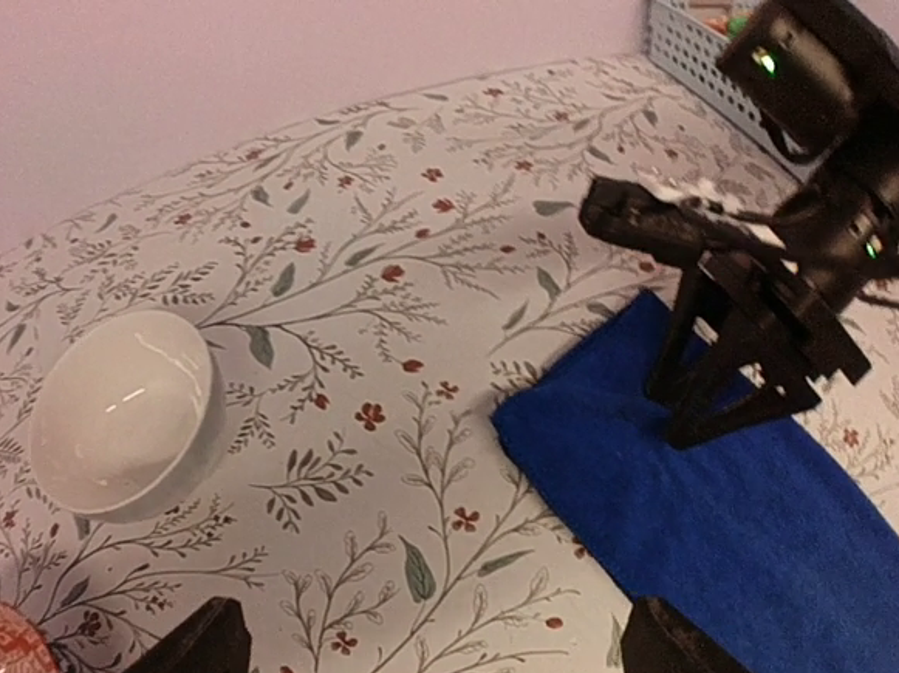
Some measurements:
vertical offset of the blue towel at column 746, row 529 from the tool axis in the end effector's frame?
down: 3.6 in
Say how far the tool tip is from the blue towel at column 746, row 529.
roughly 8.6 in
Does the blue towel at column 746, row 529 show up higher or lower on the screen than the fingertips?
higher
